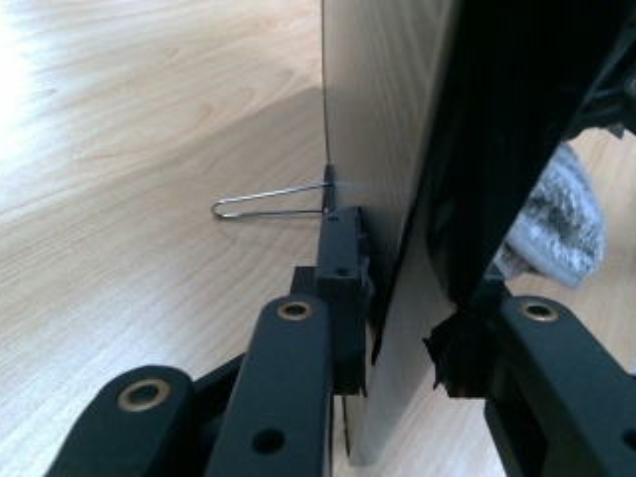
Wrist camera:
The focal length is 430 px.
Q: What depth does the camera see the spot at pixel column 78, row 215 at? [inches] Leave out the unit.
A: 9.4
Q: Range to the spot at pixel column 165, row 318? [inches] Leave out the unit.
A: 8.6
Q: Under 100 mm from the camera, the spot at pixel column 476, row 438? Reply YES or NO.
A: NO
